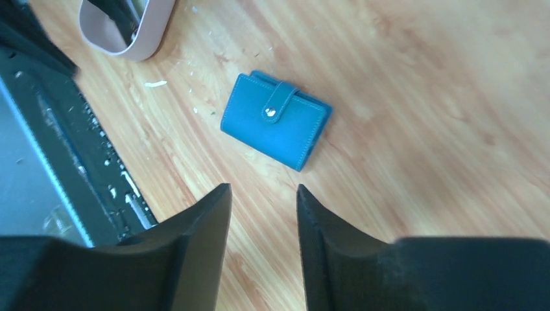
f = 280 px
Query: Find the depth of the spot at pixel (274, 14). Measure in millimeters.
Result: That's 315 millimeters.
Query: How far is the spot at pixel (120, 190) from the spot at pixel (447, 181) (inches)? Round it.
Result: Somewhere around 16 inches.
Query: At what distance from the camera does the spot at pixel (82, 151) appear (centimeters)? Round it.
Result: Somewhere near 41 centimeters.
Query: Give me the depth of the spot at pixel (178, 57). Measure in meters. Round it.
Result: That's 0.36 meters.
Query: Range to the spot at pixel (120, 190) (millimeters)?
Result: Estimated at 396 millimeters.
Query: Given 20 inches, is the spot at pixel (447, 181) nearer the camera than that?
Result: Yes.
